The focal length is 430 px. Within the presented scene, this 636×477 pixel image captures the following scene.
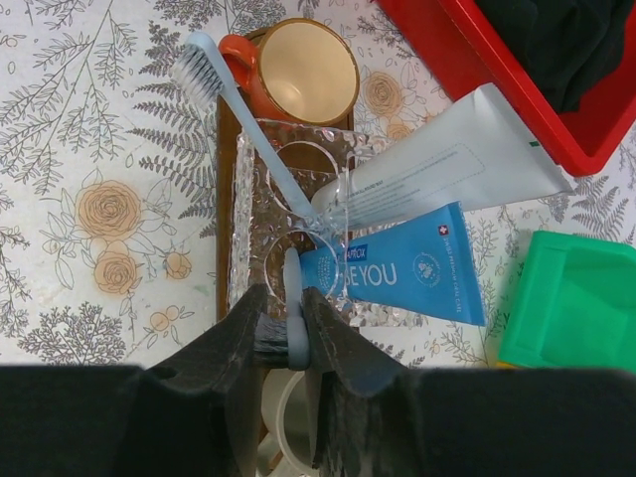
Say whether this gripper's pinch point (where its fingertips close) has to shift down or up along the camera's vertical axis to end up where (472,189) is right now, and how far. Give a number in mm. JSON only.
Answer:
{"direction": "up", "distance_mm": 39}

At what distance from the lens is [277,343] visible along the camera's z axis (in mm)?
116

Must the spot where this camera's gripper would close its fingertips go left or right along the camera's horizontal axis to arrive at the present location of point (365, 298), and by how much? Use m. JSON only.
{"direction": "right", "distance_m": 0.035}

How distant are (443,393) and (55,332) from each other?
0.28 meters

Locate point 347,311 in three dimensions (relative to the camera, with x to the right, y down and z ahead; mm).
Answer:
(14, 37, 218)

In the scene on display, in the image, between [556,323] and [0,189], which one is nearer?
[0,189]

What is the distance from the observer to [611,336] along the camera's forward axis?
1.481 ft

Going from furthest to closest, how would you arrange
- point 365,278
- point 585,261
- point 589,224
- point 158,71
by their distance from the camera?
point 589,224 → point 585,261 → point 158,71 → point 365,278

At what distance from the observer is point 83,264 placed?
10.29 inches

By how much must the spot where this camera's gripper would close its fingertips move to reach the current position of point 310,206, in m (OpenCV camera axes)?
(0.008, -0.037, 0.079)

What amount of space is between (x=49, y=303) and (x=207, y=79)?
19.5 cm

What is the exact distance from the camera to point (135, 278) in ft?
0.90

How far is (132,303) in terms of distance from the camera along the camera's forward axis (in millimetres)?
271

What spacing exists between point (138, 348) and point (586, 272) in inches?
15.26

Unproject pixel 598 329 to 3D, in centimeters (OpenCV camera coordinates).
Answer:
(27.9, 9.1, 44.6)

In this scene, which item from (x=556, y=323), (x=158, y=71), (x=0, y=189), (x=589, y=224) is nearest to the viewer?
(x=0, y=189)

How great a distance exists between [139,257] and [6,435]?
265 millimetres

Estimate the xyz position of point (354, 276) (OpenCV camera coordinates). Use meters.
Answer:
(0.018, 0.019, 0.217)

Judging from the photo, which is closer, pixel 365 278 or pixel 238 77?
pixel 365 278

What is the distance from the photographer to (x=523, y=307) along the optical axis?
1.201 feet

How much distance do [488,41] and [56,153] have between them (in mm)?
303

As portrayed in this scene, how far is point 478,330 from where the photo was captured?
1.265 ft

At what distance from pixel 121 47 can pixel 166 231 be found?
0.425ft

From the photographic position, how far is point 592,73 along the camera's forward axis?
0.39 m

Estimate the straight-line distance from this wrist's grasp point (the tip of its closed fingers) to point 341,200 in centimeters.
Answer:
8.8

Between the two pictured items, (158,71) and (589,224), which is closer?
(158,71)

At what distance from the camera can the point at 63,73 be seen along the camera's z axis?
0.27 meters
